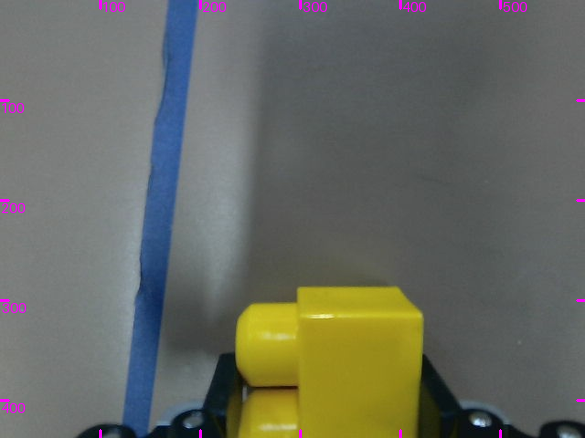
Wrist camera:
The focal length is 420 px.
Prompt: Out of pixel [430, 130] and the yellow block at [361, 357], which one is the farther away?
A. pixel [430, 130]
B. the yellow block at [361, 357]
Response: A.

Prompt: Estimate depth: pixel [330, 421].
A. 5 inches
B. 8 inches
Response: A.

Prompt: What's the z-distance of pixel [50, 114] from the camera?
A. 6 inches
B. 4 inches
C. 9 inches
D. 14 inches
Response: A.

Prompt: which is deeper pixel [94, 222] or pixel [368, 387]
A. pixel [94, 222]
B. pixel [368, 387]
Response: A.

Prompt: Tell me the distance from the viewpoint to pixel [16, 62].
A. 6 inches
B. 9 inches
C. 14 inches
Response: A.

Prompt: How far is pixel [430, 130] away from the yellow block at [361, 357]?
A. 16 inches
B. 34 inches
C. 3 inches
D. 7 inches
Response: C.

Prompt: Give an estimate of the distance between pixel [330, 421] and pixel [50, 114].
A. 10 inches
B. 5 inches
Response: B.

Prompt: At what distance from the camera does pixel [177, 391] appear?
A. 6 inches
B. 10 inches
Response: A.

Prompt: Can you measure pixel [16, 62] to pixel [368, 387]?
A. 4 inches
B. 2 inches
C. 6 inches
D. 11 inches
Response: C.

